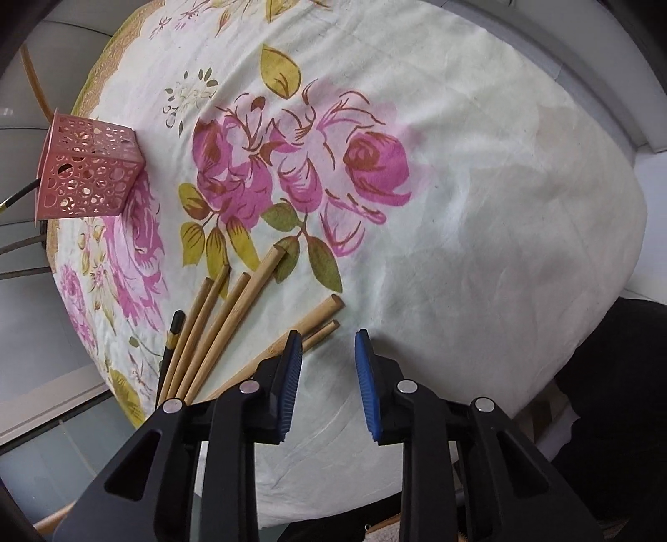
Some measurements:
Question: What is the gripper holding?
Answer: The gripper isn't holding anything; its jaws are open and empty.

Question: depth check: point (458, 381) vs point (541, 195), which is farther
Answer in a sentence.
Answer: Point (458, 381) is further.

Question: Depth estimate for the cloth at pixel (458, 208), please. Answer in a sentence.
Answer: The cloth at pixel (458, 208) sits about 103 mm away.

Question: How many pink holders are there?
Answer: There is one pink holder.

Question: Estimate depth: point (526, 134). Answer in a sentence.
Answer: It's about 82 mm away.

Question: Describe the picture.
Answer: A wide-angle view from a gripper shows a table with a white floral cloth, several wooden sticks lying on it, and a pink perforated holder near the edge.

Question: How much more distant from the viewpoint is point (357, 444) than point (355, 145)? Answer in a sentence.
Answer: It's 27 mm deeper.

